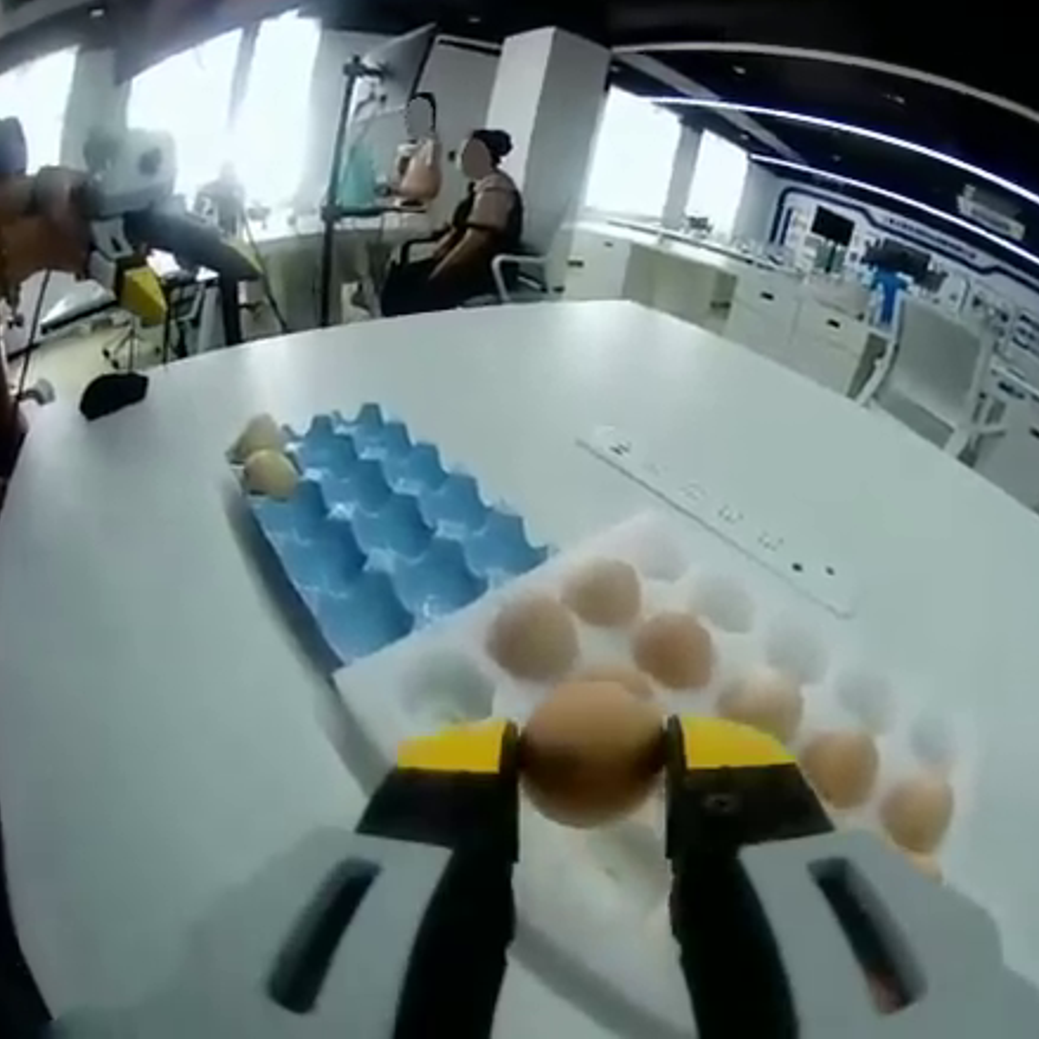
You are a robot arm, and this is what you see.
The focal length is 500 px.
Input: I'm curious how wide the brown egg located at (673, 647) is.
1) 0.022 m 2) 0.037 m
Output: 2
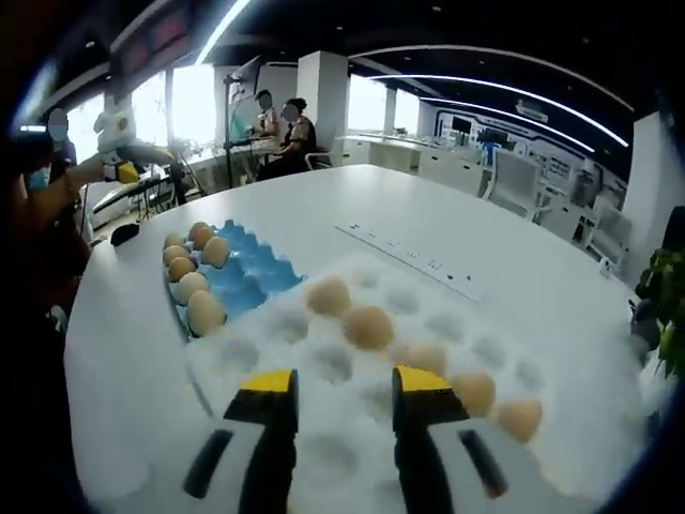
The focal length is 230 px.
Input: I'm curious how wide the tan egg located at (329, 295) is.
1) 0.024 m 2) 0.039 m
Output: 2
